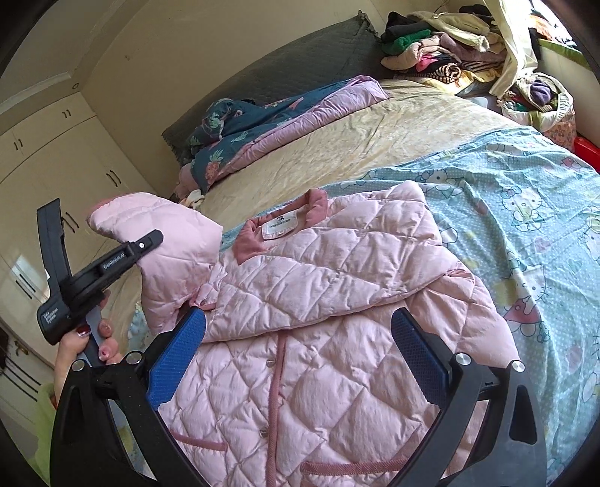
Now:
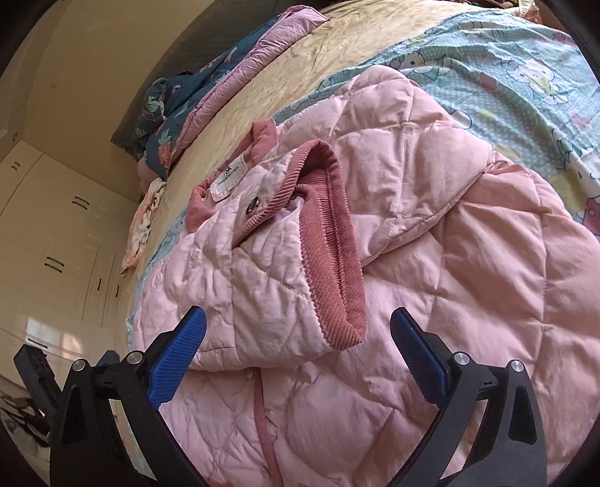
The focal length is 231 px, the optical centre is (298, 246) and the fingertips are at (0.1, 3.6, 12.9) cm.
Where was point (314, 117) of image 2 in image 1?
[359, 211]
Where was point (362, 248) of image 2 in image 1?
[365, 300]
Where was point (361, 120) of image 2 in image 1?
[386, 226]
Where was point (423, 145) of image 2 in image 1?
[415, 254]
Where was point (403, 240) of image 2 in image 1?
[388, 301]
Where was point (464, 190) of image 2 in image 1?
[428, 283]
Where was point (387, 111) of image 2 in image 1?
[403, 226]
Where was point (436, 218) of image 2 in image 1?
[408, 294]
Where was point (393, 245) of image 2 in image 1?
[382, 302]
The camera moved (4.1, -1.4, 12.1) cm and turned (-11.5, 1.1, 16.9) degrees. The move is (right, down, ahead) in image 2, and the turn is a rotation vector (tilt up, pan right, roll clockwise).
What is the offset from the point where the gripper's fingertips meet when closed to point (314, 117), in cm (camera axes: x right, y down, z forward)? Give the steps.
Same point in image 1: (359, 211)
Lens distortion: too large to triangulate
Depth: about 20.8 cm
Right of the camera: about 1.6 cm
Down from the camera: about -13.1 cm
From the fingertips = (right, down, depth) - fingertips = (1.6, -13.1, 20.8) - (0.1, 3.6, 12.9) = (1.5, -16.7, 7.9) cm
Would closing now pinch that exact spot? no
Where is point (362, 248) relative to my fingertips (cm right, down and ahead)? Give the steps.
Same point in image 1: (365, 300)
Lens distortion: too large to triangulate
Depth: about 13.8 cm
Right of the camera = (x - centre x) * depth / focal length = (362 - 298) * 13.8 / 231 = 3.8 cm
Down from the camera = (y - centre y) * depth / focal length = (248 - 246) * 13.8 / 231 = 0.1 cm
From the fingertips = (right, down, depth) - fingertips = (3.8, 0.1, 13.8) - (0.1, 3.6, 12.9) = (3.7, -3.5, 0.9) cm
Would closing now pinch that exact spot? no
